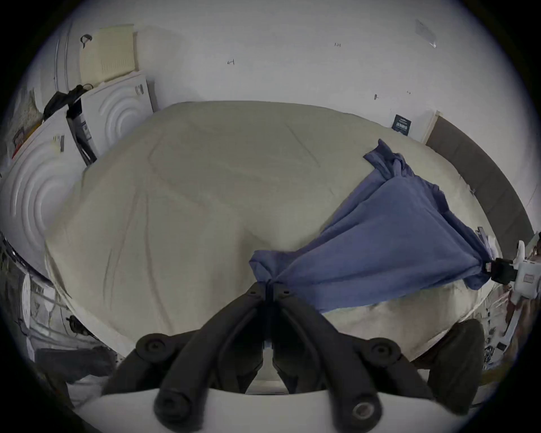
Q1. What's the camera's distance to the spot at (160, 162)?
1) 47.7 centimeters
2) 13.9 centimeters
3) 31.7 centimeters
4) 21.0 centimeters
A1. 3

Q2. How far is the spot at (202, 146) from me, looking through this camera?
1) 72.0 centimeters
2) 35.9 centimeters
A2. 2

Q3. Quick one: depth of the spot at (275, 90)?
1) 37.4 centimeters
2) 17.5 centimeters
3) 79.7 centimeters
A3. 3

